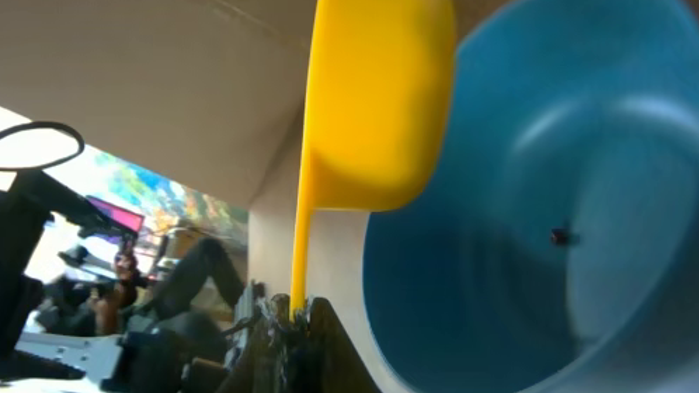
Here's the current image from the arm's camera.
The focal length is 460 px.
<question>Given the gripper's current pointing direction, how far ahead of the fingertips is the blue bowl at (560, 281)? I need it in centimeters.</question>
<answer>approx. 8.8 cm</answer>
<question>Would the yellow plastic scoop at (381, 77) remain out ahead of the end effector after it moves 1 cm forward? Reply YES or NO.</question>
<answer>YES</answer>
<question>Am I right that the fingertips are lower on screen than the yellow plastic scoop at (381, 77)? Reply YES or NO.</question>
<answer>YES</answer>
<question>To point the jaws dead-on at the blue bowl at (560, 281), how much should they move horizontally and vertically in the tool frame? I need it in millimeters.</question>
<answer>right by 112 mm, down by 64 mm</answer>
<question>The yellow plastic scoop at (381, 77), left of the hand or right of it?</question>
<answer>right</answer>
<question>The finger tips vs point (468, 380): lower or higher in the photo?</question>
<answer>higher</answer>
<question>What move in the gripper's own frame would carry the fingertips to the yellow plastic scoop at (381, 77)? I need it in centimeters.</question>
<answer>right by 1.6 cm, up by 4.5 cm, forward by 2.4 cm</answer>
